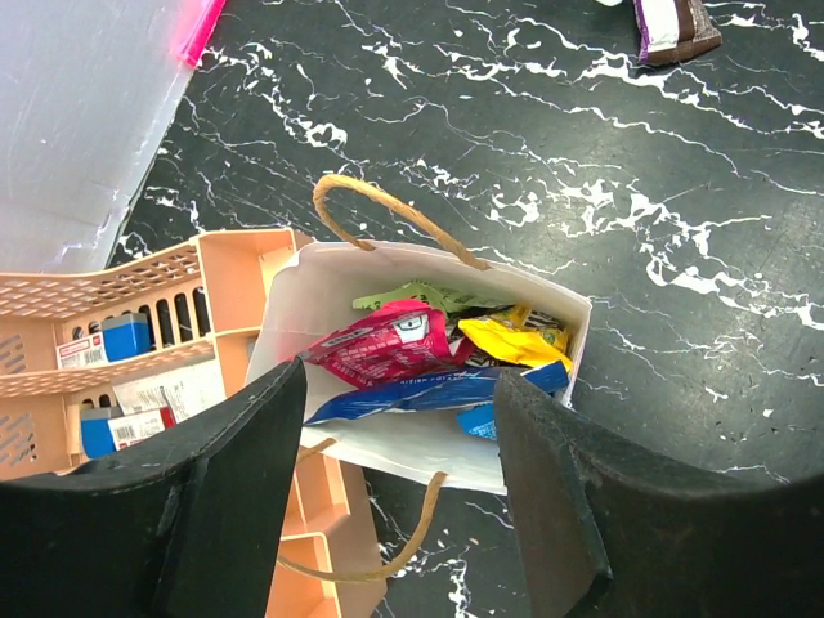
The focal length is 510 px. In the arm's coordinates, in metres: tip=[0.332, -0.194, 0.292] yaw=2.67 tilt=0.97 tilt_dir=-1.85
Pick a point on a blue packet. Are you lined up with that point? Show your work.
Blue packet: at (468, 386)
Spot straight below the gripper: (471, 364)
Error right in the image ≈ 0.004 m
Error up in the image ≈ -0.010 m
Image right, in the arm's axes = (cos(yaw), sin(yaw)) = (cos(2.67), sin(2.67)) = (-0.891, 0.454)
Image up, in the arm's axes = (-sin(yaw), cos(yaw)) = (-0.454, -0.891)
Move = error right · image right + error up · image up = 0.004 · (-0.891, 0.454) + (-0.010) · (-0.454, -0.891) = (0.001, 0.011) m
New position = tip + move = (0.332, -0.194) + (0.001, 0.011) = (0.333, -0.183) m
Length of the move = √(0.001² + 0.011²) = 0.011 m
Lined up (within 0.02 m)? 0.011 < 0.02, so yes
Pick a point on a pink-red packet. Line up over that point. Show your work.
Pink-red packet: at (399, 341)
Spot straight below the gripper: (471, 364)
Error right in the image ≈ -0.035 m
Error up in the image ≈ 0.013 m
Image right, in the arm's axes = (cos(yaw), sin(yaw)) = (cos(2.67), sin(2.67)) = (-0.891, 0.454)
Image up, in the arm's axes = (-sin(yaw), cos(yaw)) = (-0.454, -0.891)
Move = error right · image right + error up · image up = -0.035 · (-0.891, 0.454) + 0.013 · (-0.454, -0.891) = (0.025, -0.027) m
New position = tip + move = (0.332, -0.194) + (0.025, -0.027) = (0.357, -0.221) m
Length of the move = √(0.025² + (-0.027)²) = 0.037 m
Lined up already (within 0.02 m)? 0.037 ≥ 0.02, so no
